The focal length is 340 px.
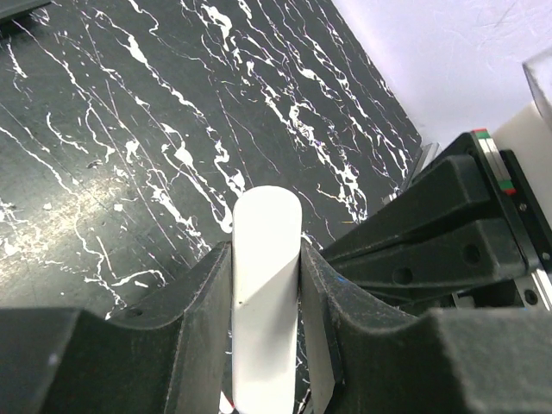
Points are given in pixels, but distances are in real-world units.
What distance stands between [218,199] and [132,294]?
118 mm

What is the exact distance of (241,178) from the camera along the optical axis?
35.6 centimetres

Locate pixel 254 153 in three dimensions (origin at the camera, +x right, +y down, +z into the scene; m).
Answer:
(-0.016, -0.063, 0.376)

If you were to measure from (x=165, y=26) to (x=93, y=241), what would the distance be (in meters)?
0.23

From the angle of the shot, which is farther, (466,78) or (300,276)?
(466,78)

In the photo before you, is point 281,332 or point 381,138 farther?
point 381,138

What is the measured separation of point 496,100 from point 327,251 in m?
0.56

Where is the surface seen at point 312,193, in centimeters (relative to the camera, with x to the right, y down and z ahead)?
(5.3, -2.0, 41.6)

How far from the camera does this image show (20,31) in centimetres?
26.1

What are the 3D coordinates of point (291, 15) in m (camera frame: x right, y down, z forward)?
(0.032, -0.281, 0.485)

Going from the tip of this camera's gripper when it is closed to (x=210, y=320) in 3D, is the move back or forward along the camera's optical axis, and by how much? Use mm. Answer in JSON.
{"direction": "back", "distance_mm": 55}

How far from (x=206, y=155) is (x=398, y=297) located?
23.1 centimetres

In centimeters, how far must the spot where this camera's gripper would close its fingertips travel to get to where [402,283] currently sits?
6.3

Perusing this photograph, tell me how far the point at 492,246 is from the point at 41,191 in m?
0.28

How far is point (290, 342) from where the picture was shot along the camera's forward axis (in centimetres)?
14.9

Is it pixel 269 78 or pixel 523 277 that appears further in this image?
pixel 269 78

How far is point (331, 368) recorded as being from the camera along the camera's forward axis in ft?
0.24

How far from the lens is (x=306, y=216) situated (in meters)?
0.40

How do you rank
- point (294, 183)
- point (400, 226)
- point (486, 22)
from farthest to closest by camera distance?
1. point (486, 22)
2. point (294, 183)
3. point (400, 226)

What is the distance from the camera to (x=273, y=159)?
0.39 metres

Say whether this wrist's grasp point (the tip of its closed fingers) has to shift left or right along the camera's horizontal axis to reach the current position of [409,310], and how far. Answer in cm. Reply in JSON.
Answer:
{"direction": "right", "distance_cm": 7.7}

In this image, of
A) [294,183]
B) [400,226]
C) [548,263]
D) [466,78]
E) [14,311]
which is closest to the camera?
[14,311]

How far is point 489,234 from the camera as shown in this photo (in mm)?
122

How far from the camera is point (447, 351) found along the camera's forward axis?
1.36 inches

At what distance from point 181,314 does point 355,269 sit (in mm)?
113

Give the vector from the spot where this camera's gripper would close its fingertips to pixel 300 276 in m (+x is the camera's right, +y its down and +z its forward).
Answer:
(0.014, 0.009, -0.012)

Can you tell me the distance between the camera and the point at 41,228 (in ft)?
0.78
